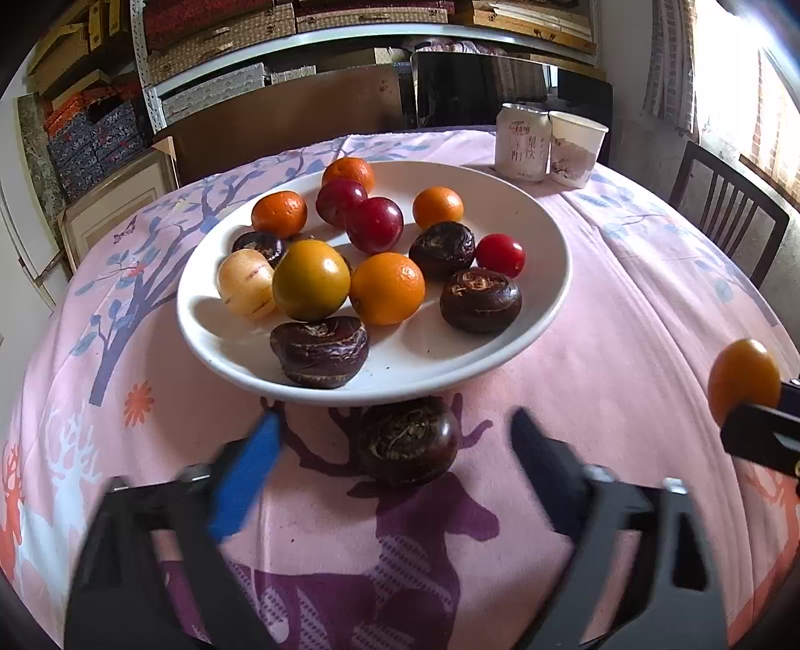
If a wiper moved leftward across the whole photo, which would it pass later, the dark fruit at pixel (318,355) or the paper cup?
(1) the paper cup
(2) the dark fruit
2
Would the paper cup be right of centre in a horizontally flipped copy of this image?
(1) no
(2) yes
1
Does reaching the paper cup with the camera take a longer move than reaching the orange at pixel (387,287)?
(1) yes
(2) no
1
